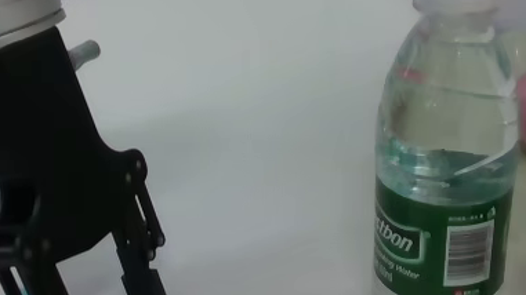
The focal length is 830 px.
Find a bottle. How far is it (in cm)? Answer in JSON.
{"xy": [446, 150], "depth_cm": 34.1}
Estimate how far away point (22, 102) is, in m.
0.330
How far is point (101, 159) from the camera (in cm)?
35.9
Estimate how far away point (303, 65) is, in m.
0.685
